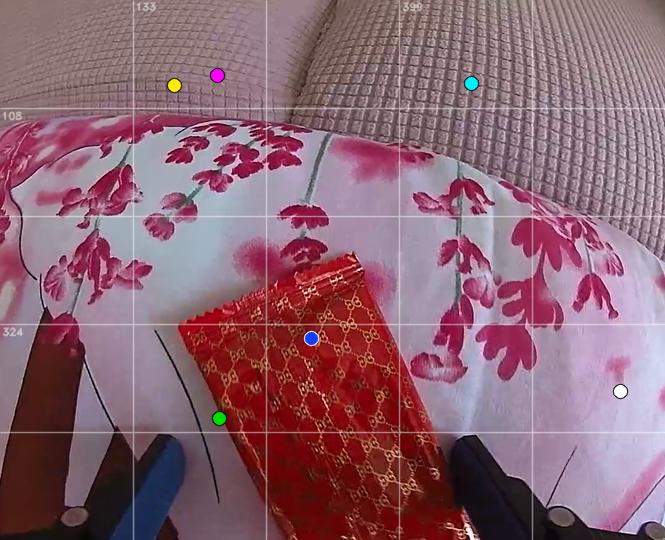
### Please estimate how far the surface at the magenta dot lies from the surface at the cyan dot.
14.3 cm

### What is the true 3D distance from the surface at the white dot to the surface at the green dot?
15.0 cm

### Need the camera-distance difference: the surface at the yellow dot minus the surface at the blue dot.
8.9 cm

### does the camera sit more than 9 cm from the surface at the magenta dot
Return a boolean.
true

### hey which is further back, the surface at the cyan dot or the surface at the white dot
the surface at the cyan dot

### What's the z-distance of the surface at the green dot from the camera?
10.1 cm

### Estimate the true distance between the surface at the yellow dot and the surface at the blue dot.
18.3 cm

